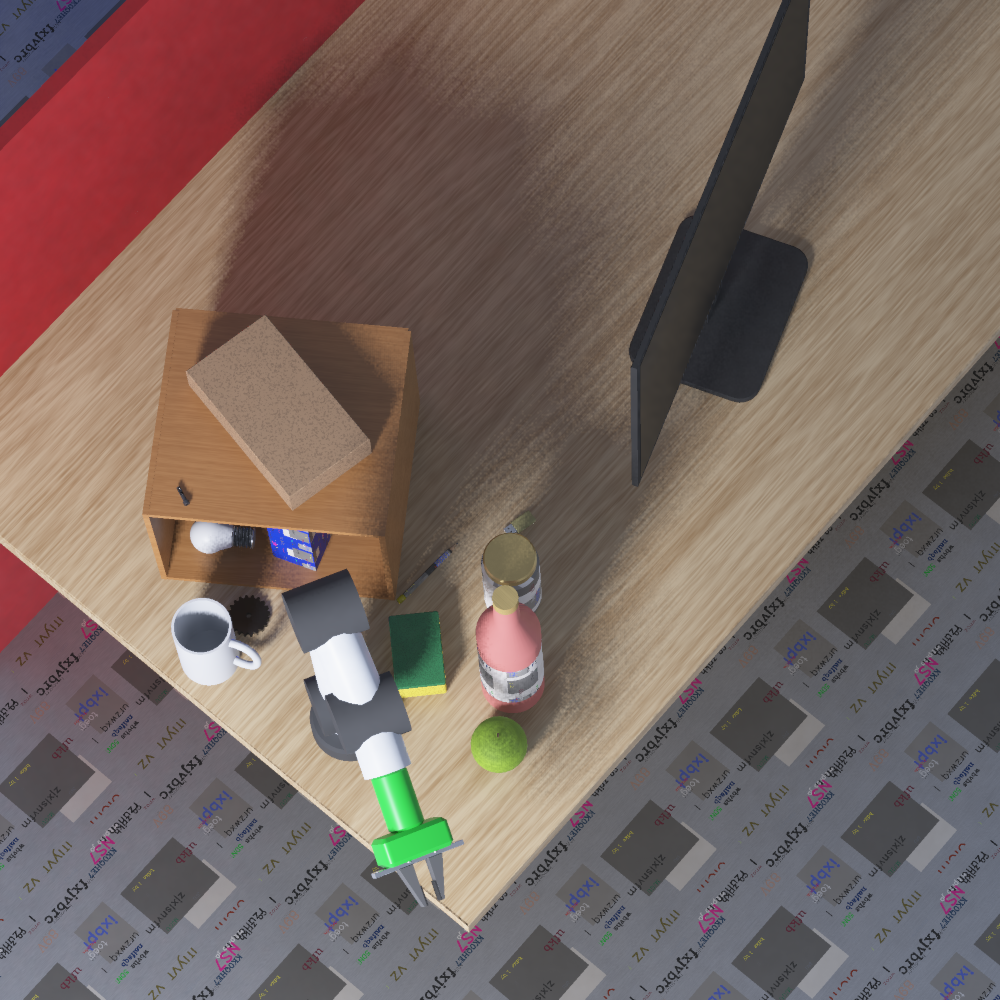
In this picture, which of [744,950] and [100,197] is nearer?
[100,197]

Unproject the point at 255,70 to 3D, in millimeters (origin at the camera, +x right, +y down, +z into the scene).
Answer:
(-304, -534, 5469)

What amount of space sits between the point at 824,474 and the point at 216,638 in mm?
765

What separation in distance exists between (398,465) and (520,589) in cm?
20.6

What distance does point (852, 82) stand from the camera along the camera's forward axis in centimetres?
554.9

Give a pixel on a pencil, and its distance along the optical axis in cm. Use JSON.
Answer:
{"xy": [426, 574], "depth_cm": 532.1}

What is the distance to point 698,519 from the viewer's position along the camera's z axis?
5342mm

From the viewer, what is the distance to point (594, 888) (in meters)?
5.922

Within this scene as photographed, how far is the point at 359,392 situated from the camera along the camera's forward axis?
5181 mm

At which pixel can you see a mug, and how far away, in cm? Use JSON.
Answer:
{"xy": [209, 642], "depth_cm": 530.1}

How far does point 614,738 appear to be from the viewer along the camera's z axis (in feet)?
17.207

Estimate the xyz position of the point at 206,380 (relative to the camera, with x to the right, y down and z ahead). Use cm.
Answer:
(-34.3, -14.0, 514.5)

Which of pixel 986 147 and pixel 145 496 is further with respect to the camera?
pixel 986 147

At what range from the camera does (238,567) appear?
5.331 m

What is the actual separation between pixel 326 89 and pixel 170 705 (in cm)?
95.6

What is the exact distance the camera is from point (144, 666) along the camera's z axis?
6.057m

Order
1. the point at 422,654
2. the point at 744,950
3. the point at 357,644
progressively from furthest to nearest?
the point at 744,950 > the point at 422,654 > the point at 357,644

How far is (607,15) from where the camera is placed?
559.5cm

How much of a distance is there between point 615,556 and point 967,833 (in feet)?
2.843
